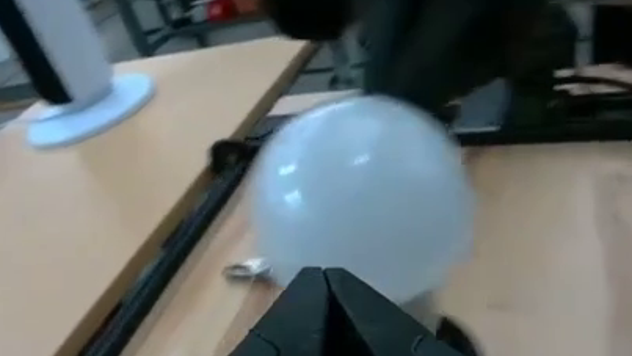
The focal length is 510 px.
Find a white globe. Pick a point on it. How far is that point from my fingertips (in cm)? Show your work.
Where the fingertips would meet: at (324, 289), depth ≈ 11.0 cm
White globe: at (361, 190), depth ≈ 12.2 cm
Ahead = object depth - fingertip depth = 12.2 - 11.0 = 1.2 cm
Right of the fingertips ≈ 1.0 cm
Down from the fingertips ≈ -2.2 cm
Distance = √(ahead² + right² + down²) = √(1.2² + 1.0² + (-2.2)²) = 2.7 cm
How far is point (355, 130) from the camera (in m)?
0.127
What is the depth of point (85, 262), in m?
0.659
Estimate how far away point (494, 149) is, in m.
0.596
